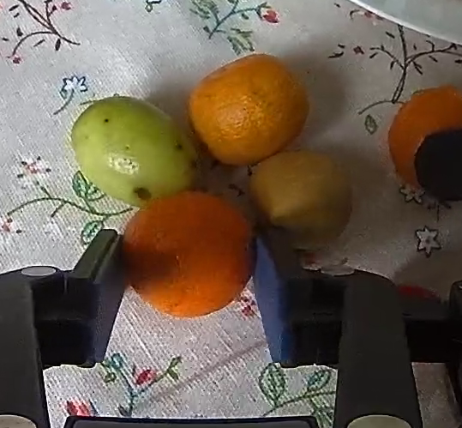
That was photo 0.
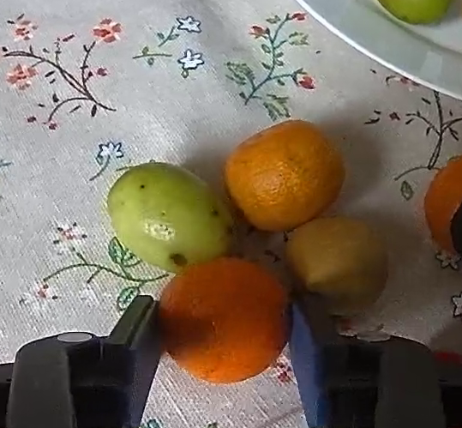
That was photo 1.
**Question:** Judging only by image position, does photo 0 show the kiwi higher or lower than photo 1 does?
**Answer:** higher

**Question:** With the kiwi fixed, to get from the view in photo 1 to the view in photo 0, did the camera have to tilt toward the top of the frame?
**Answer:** no

